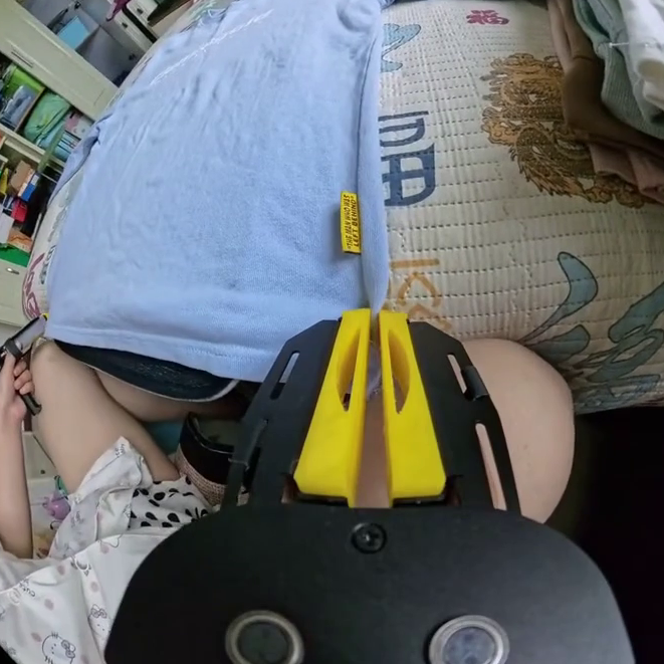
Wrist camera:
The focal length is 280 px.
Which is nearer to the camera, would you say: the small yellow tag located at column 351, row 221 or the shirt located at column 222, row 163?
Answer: The small yellow tag is closest.
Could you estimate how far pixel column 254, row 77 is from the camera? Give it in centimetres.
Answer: I'd estimate 21.6cm.
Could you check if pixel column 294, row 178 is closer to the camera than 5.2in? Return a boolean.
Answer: false
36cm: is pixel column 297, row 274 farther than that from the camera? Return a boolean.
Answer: false
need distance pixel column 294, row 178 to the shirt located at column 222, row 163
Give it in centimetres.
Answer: Around 7.8cm, point to point.
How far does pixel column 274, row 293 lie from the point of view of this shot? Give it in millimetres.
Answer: It's roughly 178mm from the lens.
